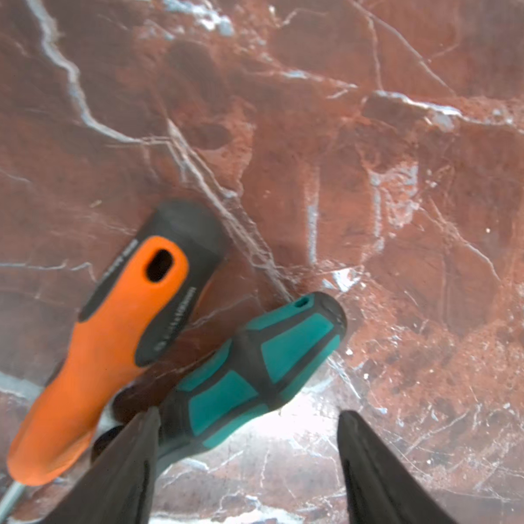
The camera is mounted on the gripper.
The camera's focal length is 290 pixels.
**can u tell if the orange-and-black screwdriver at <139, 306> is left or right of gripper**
Left.

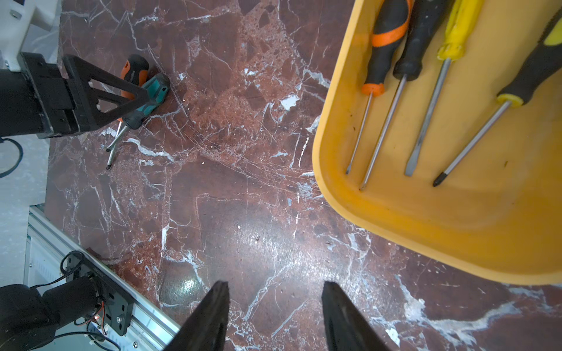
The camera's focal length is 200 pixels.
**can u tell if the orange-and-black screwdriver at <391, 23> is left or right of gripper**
Right.

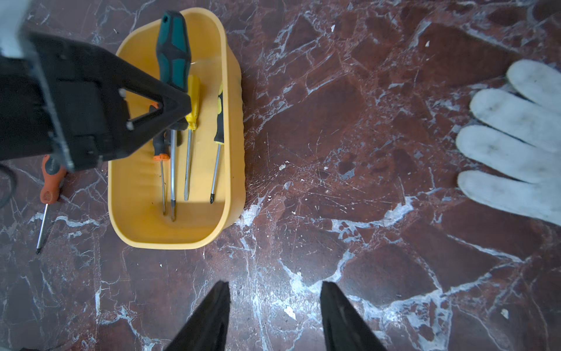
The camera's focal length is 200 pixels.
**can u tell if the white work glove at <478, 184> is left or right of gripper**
Right.

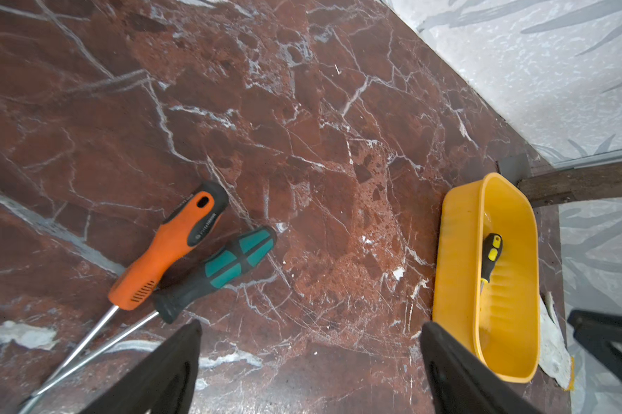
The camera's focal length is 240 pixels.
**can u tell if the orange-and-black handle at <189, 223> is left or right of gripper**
Left.

